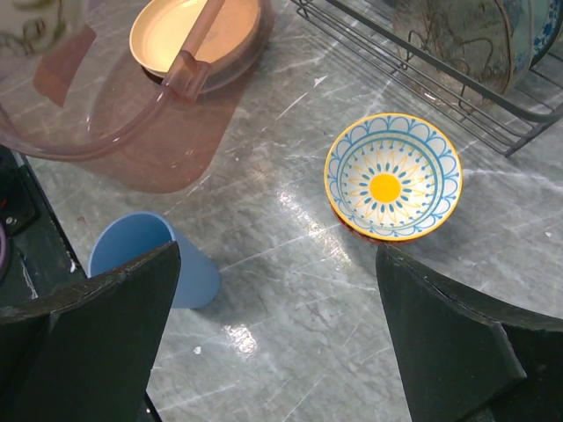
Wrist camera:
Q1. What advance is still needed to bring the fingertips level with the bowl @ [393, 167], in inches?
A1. 7.3 inches

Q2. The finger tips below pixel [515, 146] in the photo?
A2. yes

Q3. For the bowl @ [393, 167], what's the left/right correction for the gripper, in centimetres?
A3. right 11.4 centimetres

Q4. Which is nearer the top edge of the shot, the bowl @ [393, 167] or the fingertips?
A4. the bowl @ [393, 167]

